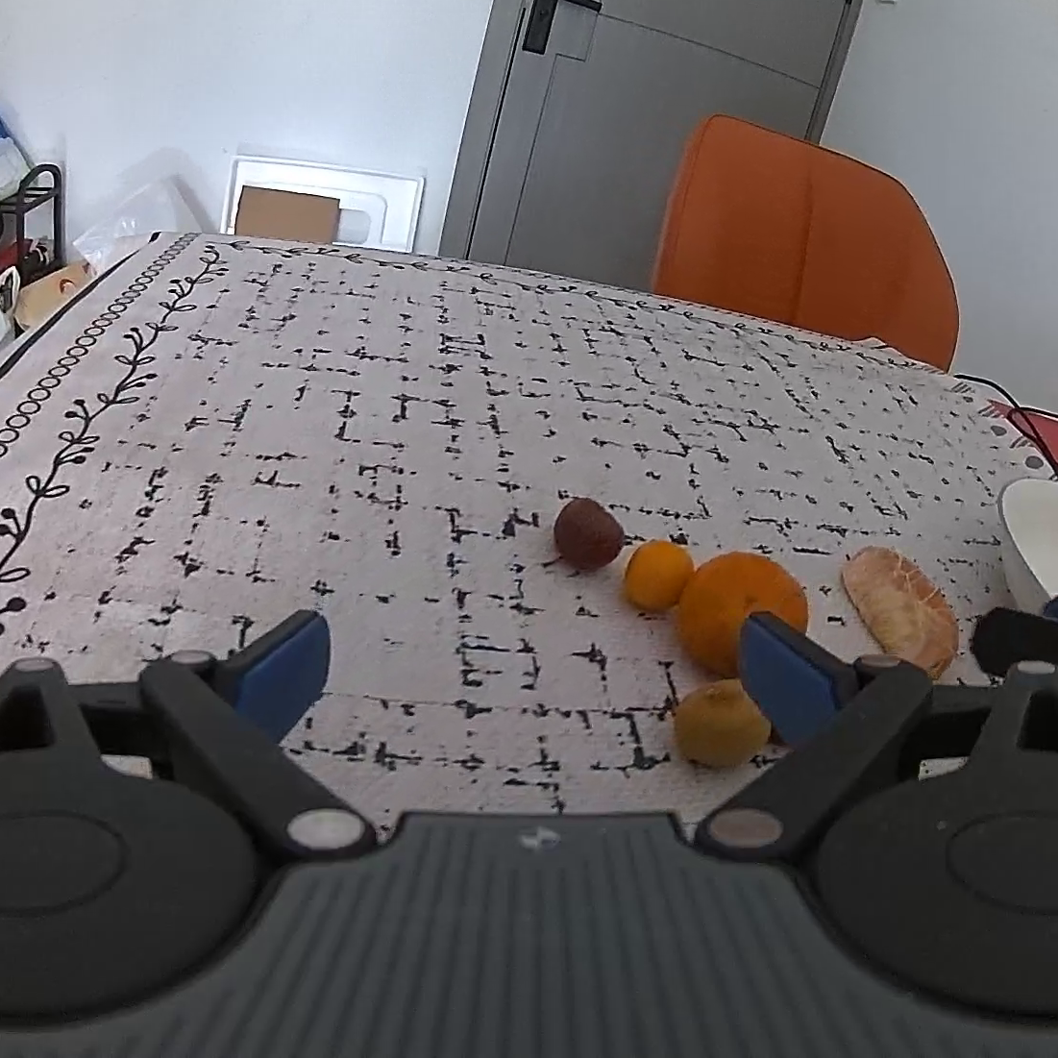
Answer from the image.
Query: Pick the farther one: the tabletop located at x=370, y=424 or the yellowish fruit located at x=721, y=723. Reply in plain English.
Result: Depth comparison of the tabletop located at x=370, y=424 and the yellowish fruit located at x=721, y=723: the farther is the tabletop.
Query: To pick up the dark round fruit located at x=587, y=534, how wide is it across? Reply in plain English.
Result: A gripper closing on the dark round fruit located at x=587, y=534 needs an opening of about 2.5 centimeters.
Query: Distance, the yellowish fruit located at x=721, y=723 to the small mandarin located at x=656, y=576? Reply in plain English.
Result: Between the yellowish fruit located at x=721, y=723 and the small mandarin located at x=656, y=576, the distance is 6.3 centimeters.
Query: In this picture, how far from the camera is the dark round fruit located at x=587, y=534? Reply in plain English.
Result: From where the picture was taken, the dark round fruit located at x=587, y=534 is about 24.8 centimeters away.
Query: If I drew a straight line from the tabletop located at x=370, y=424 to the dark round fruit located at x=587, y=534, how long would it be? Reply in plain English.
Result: Taking depth into account, the tabletop located at x=370, y=424 and the dark round fruit located at x=587, y=534 are 10.7 centimeters apart.
